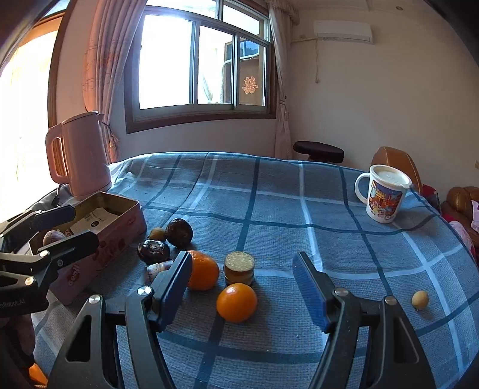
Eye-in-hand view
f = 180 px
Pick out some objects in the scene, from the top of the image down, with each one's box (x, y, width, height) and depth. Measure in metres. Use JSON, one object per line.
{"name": "dark round stool", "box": [293, 141, 51, 22], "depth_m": 1.807}
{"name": "white printed mug", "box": [354, 165, 58, 58], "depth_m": 0.256}
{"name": "dark brown round fruit", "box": [165, 218, 28, 30], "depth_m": 0.241}
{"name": "small tan nut", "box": [148, 227, 18, 15], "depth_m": 0.237}
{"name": "dark brown round fruit", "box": [138, 239, 32, 26], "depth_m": 0.198}
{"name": "orange fruit", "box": [187, 250, 32, 41], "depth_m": 0.172}
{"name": "orange fruit", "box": [216, 283, 41, 40], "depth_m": 0.146}

